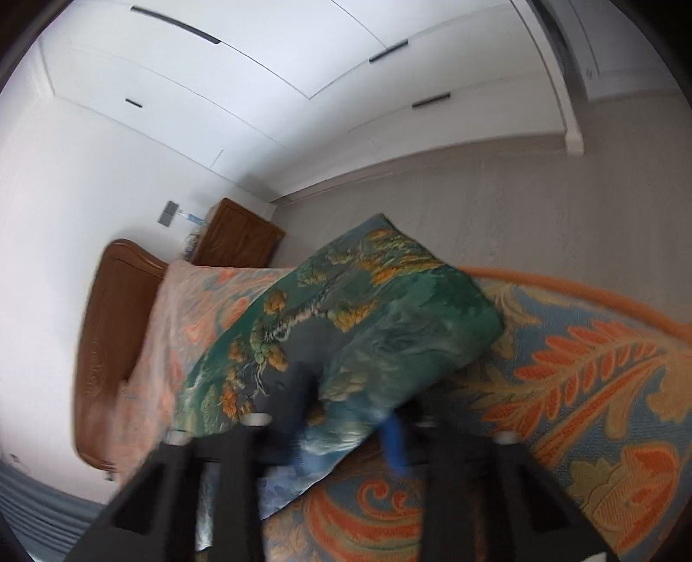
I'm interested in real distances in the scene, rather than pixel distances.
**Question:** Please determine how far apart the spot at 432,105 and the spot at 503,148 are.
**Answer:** 31.4 cm

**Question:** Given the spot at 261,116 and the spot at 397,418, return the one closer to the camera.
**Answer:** The spot at 397,418

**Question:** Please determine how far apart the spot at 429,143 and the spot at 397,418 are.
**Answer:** 121.1 cm

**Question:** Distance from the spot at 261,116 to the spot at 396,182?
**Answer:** 78.4 cm

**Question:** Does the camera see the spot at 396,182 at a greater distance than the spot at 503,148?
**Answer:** Yes

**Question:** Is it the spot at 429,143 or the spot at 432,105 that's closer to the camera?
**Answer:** The spot at 432,105

